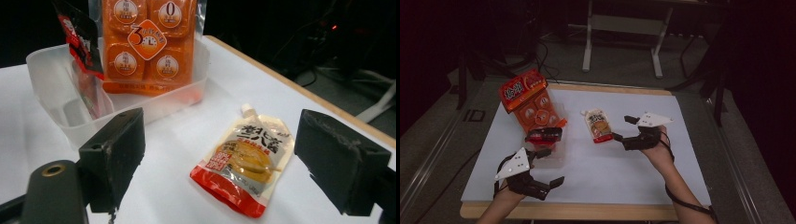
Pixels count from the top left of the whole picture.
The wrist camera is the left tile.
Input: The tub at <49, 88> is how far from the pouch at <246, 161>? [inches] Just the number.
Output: 11.8
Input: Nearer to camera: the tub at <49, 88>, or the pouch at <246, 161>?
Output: pouch
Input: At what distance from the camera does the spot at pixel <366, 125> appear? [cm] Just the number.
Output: 35.8
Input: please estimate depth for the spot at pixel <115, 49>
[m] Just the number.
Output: 0.333
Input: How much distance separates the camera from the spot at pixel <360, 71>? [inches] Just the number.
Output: 68.8
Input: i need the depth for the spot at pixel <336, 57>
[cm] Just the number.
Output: 183.3
